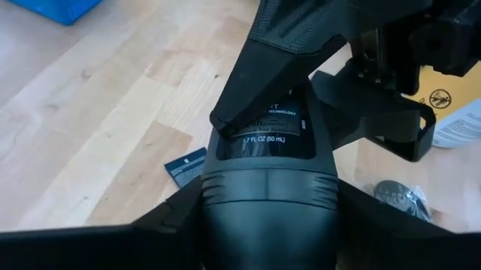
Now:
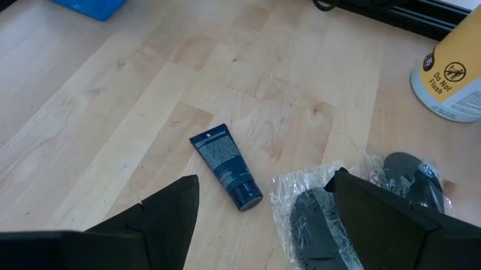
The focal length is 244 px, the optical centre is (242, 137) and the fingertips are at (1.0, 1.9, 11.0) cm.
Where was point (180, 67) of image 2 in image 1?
[156, 82]
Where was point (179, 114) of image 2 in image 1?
[153, 135]
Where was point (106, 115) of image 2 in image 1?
[65, 135]
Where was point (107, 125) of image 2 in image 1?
[66, 148]
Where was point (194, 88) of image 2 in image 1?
[171, 106]
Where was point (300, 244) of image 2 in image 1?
out of view
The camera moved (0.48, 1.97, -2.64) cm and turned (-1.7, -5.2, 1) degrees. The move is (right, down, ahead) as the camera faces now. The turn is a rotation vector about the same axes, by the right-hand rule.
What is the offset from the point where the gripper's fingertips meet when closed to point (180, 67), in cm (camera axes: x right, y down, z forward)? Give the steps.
In image 1: (156, 82)
Lens distortion: small
With the camera's turn undone = (156, 82) rotated by (1.7, 5.2, -1) degrees = (179, 77)
Disparity in y = 77 - 67 = 10 px
Pixels from centre = 77 - 137 = -60 px
Depth = (focal length * move down - pixels from centre * move ahead) / disparity = (244 * 1.97 - (-60) * (-2.64)) / 10 = (480.68 - 158.4) / 10 = 322.28 / 10 = 32.2 cm
Right of the camera = (x - centre x) * depth / focal length = (180 - 242) * 32.2 / 244 = -8.2 cm
Down from the camera = (y - centre y) * depth / focal length = (67 - 137) * 32.2 / 244 = -9.2 cm
From the fingertips = (right, down, depth) - fingertips = (-8.2, -9.2, 32.2) - (1.0, 1.9, 11.0) = (-9.2, -11.1, 21.2) cm
Is that point where the fingertips would close? no
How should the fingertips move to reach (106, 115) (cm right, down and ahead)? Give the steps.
In image 1: (65, 135)
Lens distortion: small
With the camera's turn undone = (65, 135) rotated by (1.7, 5.2, -1) degrees = (97, 131)
Disparity in y = 131 - 115 = 16 px
Pixels from centre = 131 - 137 = -6 px
Depth = (focal length * move down - pixels from centre * move ahead) / disparity = (244 * 1.97 - (-6) * (-2.64)) / 16 = (480.68 - 15.84) / 16 = 464.84 / 16 = 29.1 cm
Right of the camera: about -16.4 cm
Down from the camera: about -2.7 cm
From the fingertips = (right, down, depth) - fingertips = (-16.4, -2.7, 29.1) - (1.0, 1.9, 11.0) = (-17.4, -4.6, 18.1) cm
Is that point where the fingertips would close? no
